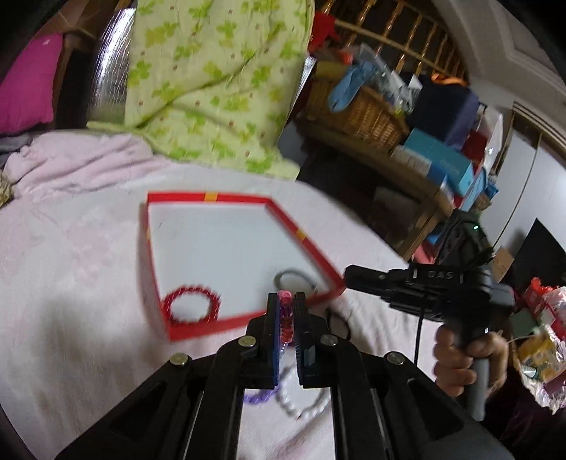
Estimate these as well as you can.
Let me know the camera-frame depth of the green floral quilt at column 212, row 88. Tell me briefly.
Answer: 69.3 centimetres.
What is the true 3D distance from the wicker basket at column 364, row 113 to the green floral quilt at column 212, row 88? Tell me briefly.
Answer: 61.5 centimetres or so.
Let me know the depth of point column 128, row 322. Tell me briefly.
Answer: 17.4 centimetres, roughly.
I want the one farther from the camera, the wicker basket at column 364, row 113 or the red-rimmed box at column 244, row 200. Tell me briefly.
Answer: The wicker basket is further away.
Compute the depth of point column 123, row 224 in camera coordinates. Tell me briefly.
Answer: 27.5 centimetres.
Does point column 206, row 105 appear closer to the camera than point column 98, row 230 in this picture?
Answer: No
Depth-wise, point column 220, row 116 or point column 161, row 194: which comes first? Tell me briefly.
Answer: Point column 161, row 194 is the nearer one.
